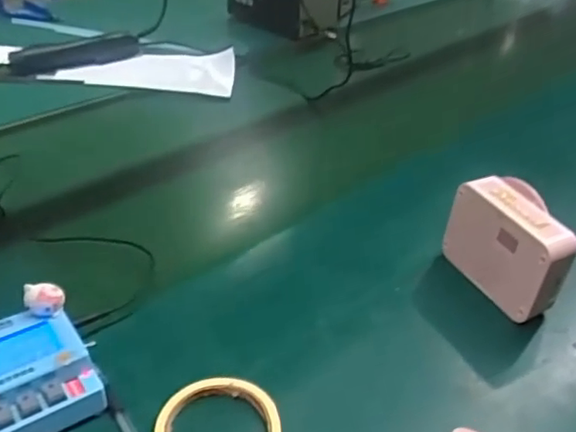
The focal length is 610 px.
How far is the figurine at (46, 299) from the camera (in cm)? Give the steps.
Edges: (23, 299), (65, 299)
Physical size ≈ 3.4 cm
Size in pixels = 65 - 23 = 42 px
Distance from the camera = focal length × physical size / size in pixels = 610 × 3.4 / 42 = 49.4 cm
